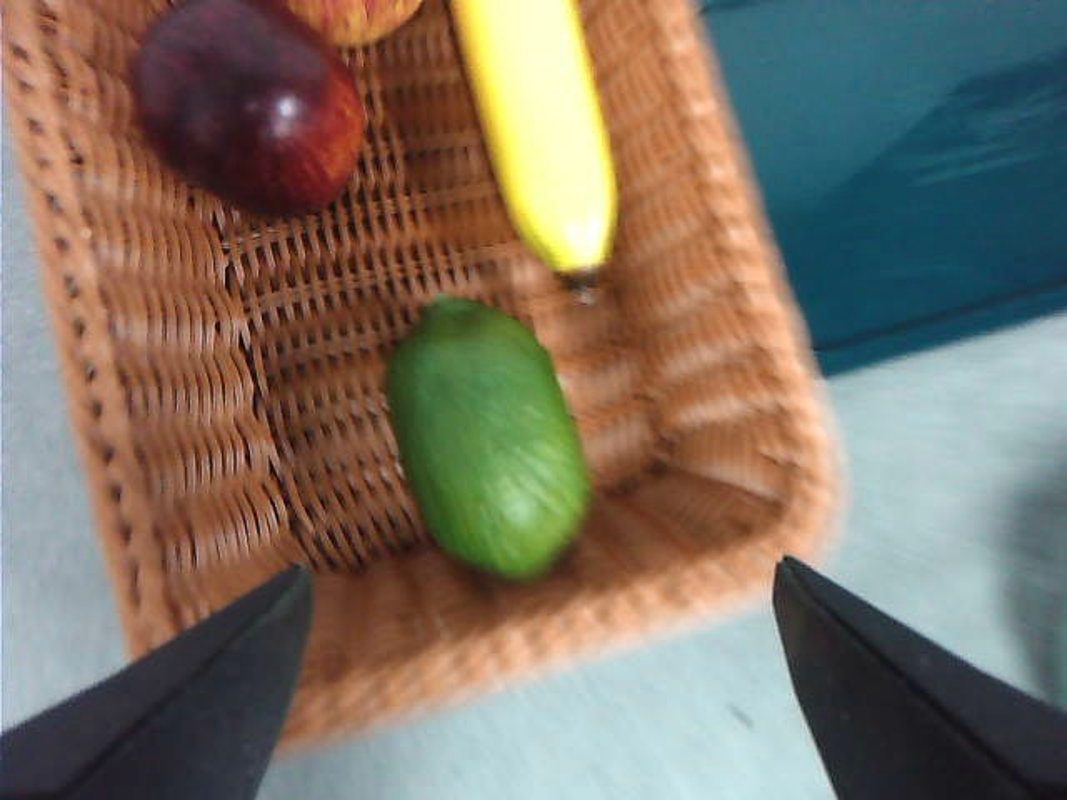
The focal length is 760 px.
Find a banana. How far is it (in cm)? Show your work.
Pixel: (537, 125)
Edges: (490, 158), (607, 129)
Apparent span = √((607 − 490)² + (158 − 129)²) = 121 px
Physical span ≈ 3.8 cm
Depth = focal length × physical span ÷ apparent span = 760 × 3.8 ÷ 121 = 23.9 cm
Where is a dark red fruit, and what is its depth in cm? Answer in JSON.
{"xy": [252, 104], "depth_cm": 20.5}
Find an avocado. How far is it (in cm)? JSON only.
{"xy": [487, 437], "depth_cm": 20.5}
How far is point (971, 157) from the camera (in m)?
0.31
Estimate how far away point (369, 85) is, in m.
0.27
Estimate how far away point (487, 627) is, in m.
0.20
